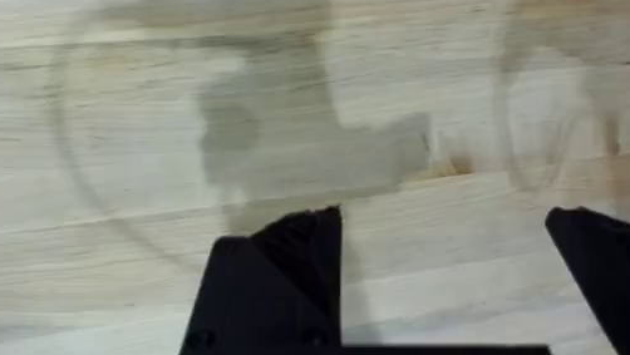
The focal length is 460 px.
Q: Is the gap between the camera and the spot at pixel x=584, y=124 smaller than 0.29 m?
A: no
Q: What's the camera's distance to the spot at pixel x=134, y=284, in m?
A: about 0.397 m
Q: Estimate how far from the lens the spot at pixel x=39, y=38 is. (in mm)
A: about 348 mm
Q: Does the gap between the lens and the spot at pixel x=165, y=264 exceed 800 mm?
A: no
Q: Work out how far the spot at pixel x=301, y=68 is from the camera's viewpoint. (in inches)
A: about 15.1 in
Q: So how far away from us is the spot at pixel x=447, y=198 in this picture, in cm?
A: about 42.8 cm
